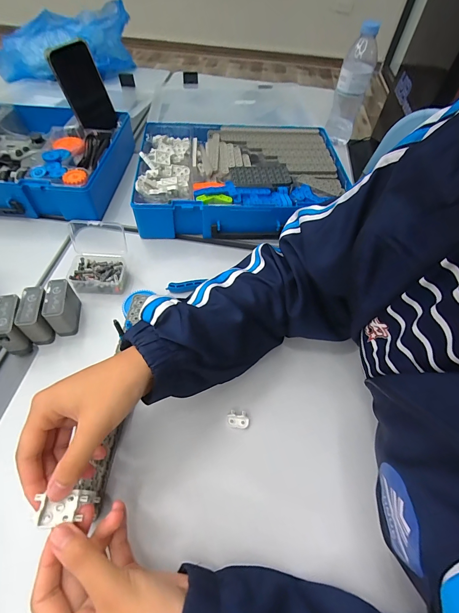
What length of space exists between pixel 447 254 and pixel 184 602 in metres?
0.29

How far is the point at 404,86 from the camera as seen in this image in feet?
4.75

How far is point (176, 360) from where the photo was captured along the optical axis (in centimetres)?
27.4

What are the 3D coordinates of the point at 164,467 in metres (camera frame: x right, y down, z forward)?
(-0.068, 0.168, 0.316)

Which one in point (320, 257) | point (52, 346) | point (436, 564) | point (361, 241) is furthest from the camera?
point (52, 346)

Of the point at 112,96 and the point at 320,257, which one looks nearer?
the point at 320,257

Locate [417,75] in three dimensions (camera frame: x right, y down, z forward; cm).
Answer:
(88.0, -108.1, 141.8)

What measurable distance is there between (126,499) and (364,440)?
259 mm

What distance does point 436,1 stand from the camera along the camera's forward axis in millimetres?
1289

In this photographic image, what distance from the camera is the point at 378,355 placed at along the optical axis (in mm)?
269

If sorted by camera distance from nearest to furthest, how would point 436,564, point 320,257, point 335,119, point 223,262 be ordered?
point 436,564 < point 320,257 < point 223,262 < point 335,119

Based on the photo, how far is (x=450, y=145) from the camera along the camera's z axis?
19.8cm

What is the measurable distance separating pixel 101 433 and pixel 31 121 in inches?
27.89

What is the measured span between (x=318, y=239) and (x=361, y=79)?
48.2 centimetres

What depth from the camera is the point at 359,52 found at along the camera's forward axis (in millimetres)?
578

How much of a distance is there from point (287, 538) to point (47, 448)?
0.24 meters

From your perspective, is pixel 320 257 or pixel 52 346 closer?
pixel 320 257

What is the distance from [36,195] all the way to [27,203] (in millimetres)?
26

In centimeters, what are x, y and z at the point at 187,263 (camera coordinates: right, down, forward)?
(-6.8, -6.8, 48.2)

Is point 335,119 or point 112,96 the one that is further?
point 112,96

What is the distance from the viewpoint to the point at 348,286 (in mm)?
314

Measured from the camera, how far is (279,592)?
0.23m

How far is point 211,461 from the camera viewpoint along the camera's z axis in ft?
1.06
